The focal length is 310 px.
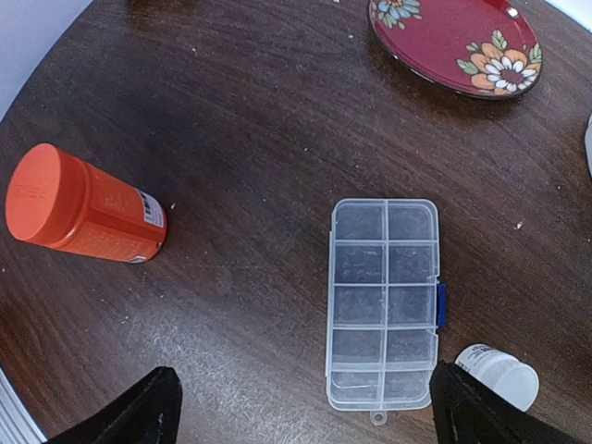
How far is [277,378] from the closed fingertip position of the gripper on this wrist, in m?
0.106

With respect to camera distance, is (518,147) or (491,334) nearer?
(491,334)

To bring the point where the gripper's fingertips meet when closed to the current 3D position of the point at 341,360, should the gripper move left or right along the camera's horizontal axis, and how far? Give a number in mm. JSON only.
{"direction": "right", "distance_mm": 24}

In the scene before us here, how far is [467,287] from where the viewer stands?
0.597 feet

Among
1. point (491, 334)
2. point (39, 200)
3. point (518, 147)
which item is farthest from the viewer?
point (518, 147)

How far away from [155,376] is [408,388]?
0.156 meters

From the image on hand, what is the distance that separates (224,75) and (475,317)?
0.870 ft

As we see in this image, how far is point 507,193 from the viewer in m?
0.190

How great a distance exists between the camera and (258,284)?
200 millimetres

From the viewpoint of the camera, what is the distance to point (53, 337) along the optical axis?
0.212 metres

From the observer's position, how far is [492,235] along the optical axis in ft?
0.611

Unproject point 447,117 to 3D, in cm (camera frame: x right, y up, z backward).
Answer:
(10.9, 7.6, -20.8)

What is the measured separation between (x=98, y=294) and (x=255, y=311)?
0.136 m

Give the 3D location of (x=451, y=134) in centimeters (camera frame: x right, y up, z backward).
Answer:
(11.0, 6.2, -20.4)

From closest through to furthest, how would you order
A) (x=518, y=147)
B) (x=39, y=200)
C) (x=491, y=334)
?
(x=39, y=200), (x=491, y=334), (x=518, y=147)

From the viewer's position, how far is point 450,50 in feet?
0.695

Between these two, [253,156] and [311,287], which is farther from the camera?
[253,156]

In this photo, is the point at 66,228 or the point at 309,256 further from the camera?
the point at 309,256

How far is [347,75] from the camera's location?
225 millimetres

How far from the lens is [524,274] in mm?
177

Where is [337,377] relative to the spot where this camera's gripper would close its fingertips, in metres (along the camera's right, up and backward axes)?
(0.022, -0.046, -0.089)

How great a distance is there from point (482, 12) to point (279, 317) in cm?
31.7

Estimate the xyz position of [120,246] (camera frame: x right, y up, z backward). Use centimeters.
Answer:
(-11.1, -1.6, -17.1)

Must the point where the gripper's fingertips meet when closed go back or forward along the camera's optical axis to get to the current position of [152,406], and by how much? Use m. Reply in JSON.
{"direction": "back", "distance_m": 0.017}

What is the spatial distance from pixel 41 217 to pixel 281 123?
0.169 meters

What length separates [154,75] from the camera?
25.3cm

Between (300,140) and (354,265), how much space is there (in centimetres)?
9.4
